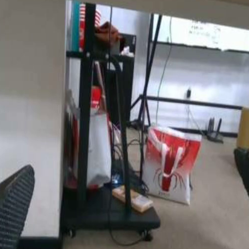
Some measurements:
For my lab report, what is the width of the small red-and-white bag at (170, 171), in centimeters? Approx. 26.6 cm
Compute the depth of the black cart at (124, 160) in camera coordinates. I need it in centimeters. Approx. 99.9 cm
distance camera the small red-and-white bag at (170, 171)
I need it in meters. Approx. 1.327 m
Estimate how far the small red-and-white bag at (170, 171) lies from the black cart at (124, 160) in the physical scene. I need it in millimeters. Approx. 426 mm
